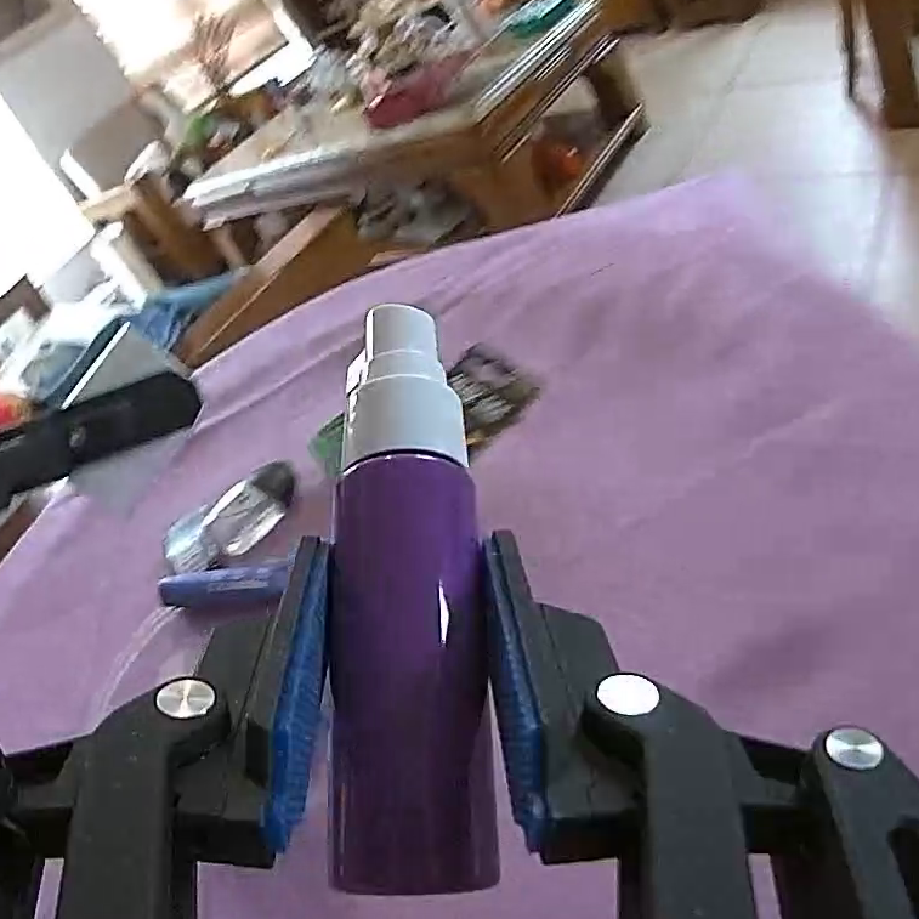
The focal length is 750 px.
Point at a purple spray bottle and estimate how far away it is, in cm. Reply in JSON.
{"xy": [413, 634], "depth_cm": 10.0}
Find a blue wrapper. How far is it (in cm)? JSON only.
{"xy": [225, 585], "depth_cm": 32.6}
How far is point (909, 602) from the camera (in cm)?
17.1
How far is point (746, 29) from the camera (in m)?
2.411
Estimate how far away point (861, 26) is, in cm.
182.7
